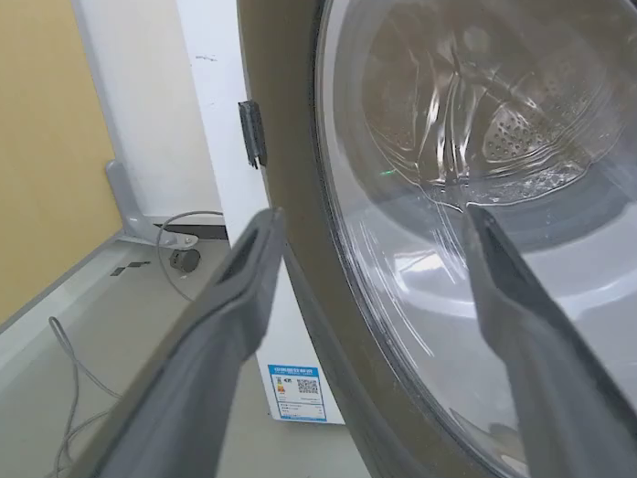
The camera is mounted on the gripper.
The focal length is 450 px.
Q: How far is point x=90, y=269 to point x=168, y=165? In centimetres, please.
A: roughly 29.3 centimetres
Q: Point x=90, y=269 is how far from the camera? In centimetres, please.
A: roughly 110.8 centimetres
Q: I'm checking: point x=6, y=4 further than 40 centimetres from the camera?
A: yes
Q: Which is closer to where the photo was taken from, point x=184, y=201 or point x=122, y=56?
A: point x=122, y=56
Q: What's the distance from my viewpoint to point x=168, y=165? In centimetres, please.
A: roughly 114.2 centimetres
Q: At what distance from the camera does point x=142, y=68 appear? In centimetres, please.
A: roughly 101.9 centimetres
